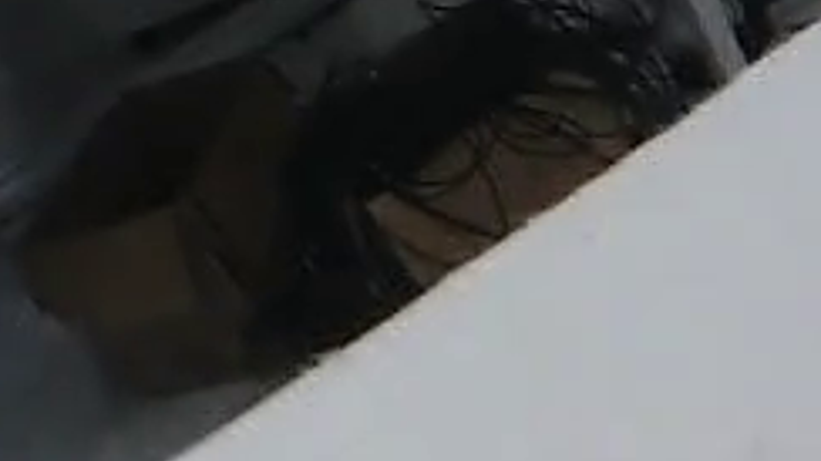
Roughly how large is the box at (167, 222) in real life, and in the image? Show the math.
True size ≈ 40.9 cm
Edges: (107, 369), (233, 64)
Size in the image = √((233 - 107)² + (369 - 64)²) = 330 px
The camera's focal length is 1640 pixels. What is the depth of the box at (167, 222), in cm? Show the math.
Distance from the camera = focal length × true size / size in the image = 1640 × 40.9 / 330 = 203.3 cm
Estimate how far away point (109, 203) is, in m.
2.051
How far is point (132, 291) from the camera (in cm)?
193.3
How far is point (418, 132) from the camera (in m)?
1.852
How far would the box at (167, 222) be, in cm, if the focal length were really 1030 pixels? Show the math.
Distance from the camera = focal length × true size / size in the image = 1030 × 40.9 / 330 = 127.7 cm
